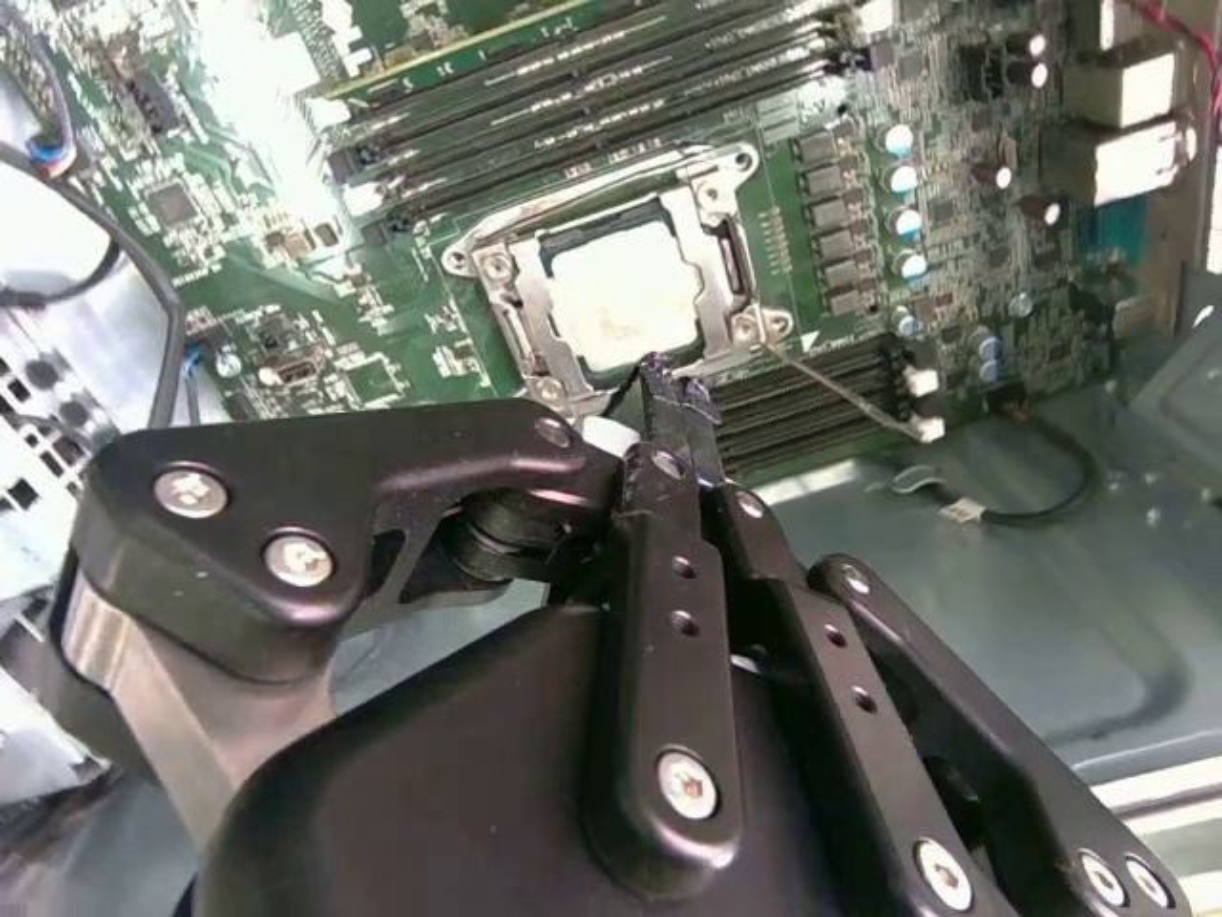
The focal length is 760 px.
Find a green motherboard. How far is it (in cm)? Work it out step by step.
Pixel: (302, 153)
Opposite edges: (142, 238), (1093, 238)
Size in pixels = 1093 - 142 = 951 px
Physical size ~ 30.5 cm
Distance = focal length * physical size / size in pixels = 760 * 30.5 / 951 = 24.4 cm
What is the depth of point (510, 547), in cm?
10.8
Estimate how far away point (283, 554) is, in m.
0.07
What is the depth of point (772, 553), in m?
0.11
